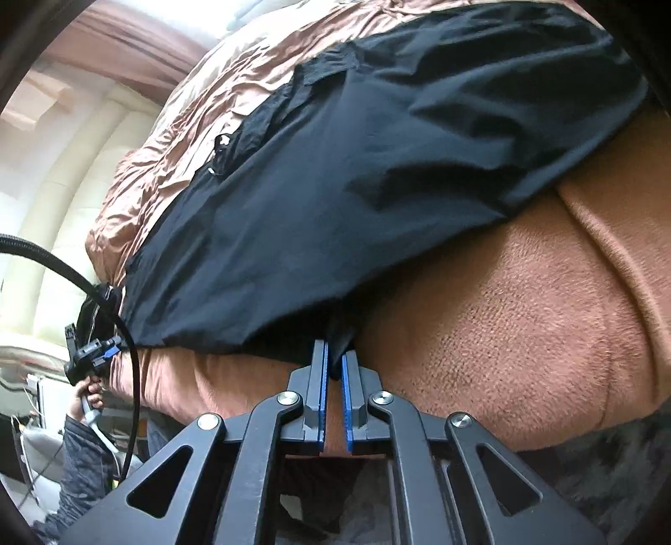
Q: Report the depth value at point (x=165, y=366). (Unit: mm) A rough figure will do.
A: 242 mm.
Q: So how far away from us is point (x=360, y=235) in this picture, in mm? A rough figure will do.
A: 113 mm.
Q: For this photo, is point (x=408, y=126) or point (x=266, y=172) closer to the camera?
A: Point (x=408, y=126).
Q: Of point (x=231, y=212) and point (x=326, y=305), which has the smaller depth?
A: Point (x=326, y=305).
